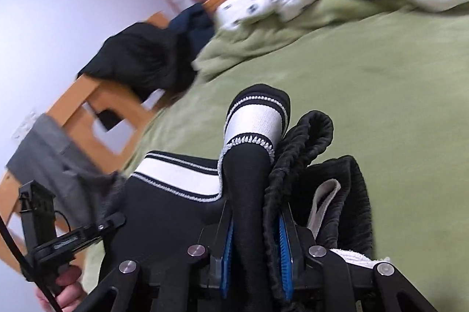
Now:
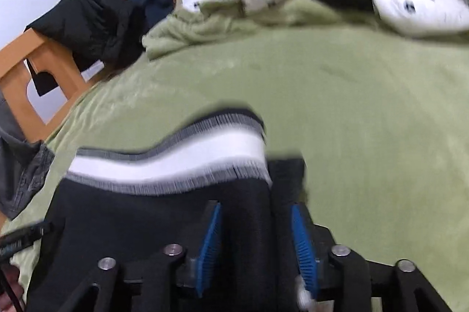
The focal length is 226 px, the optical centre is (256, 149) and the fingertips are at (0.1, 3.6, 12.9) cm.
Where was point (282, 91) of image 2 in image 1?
[331, 97]
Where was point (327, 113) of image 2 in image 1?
[373, 113]
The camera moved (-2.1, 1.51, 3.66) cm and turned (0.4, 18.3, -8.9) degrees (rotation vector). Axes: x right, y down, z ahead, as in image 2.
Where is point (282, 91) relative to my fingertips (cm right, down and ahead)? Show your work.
Same point in image 1: (331, 97)
Lens distortion: too large to triangulate
Estimated depth ≈ 32.6 cm
Right of the camera ≈ 3.8 cm
Down from the camera ≈ -8.7 cm
Offset = (right, down, depth) − fingertips = (3.8, -8.7, 32.6) − (0.1, 3.6, 12.9) = (3.7, -12.3, 19.7) cm
Would the fingertips close on that exact spot? no
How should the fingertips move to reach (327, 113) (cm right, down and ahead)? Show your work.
Same point in image 1: (373, 113)
Lens distortion: too large to triangulate
Estimated depth ≈ 26.9 cm
Right of the camera ≈ 8.8 cm
Down from the camera ≈ -4.6 cm
Offset = (right, down, depth) − fingertips = (8.8, -4.6, 26.9) − (0.1, 3.6, 12.9) = (8.7, -8.2, 14.0) cm
Would the fingertips close on that exact spot? no
